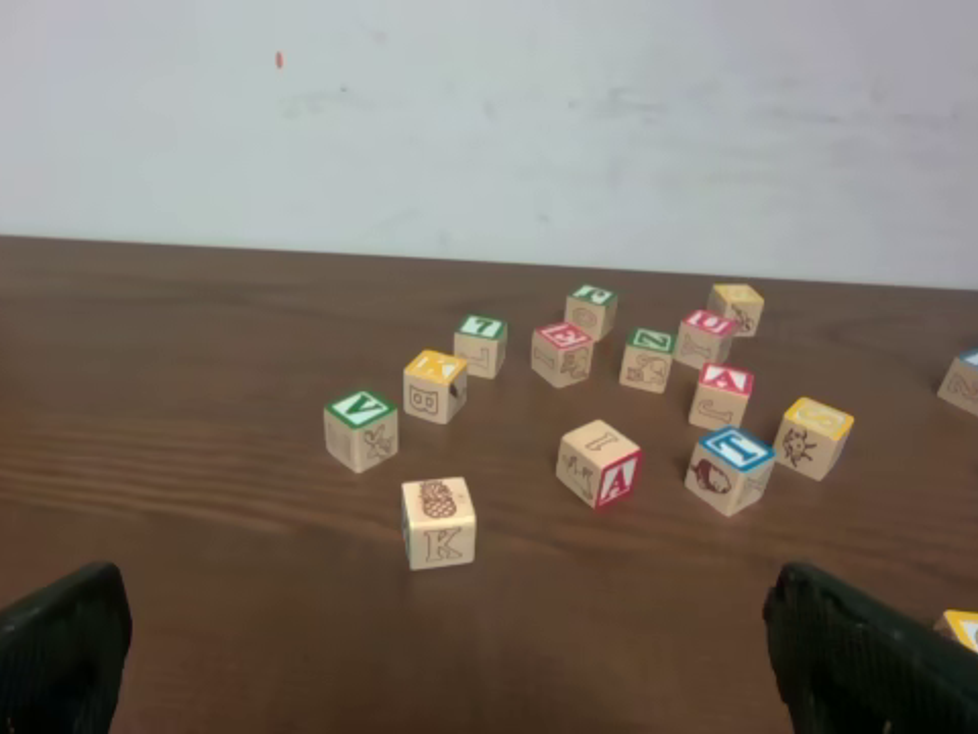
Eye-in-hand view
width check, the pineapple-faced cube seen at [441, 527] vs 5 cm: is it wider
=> nope
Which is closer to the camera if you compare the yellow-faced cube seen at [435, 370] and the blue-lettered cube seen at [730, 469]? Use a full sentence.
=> Of the two, the yellow-faced cube seen at [435, 370] and the blue-lettered cube seen at [730, 469], the one nearest the camera is the blue-lettered cube.
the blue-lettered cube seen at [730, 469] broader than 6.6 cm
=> nope
